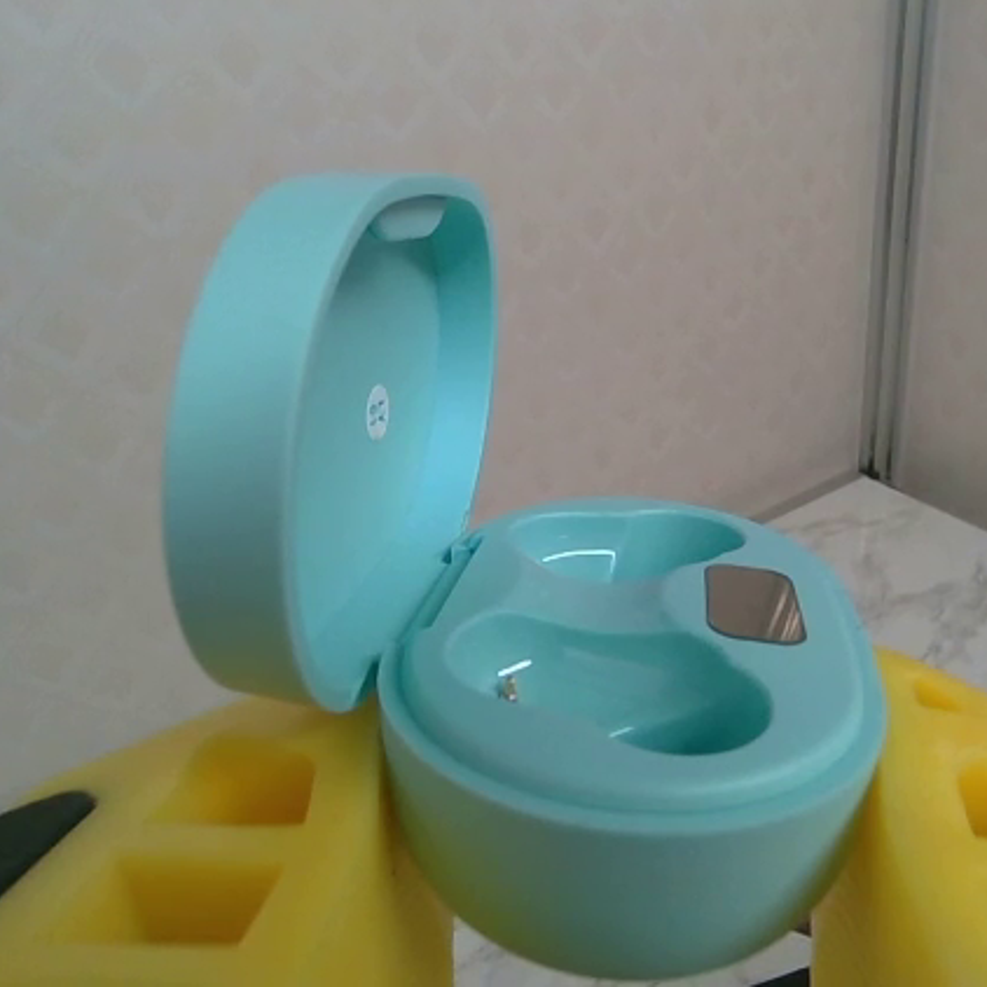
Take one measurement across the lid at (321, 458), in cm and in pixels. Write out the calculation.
Physical span ≈ 3.6 cm
Opposite edges: (282, 695), (369, 175)
Span in the image = sqrt((369 - 282)^2 + (695 - 175)^2) = 527 px
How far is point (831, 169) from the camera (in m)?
0.892
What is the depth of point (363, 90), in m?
0.592
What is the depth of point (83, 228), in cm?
52.4
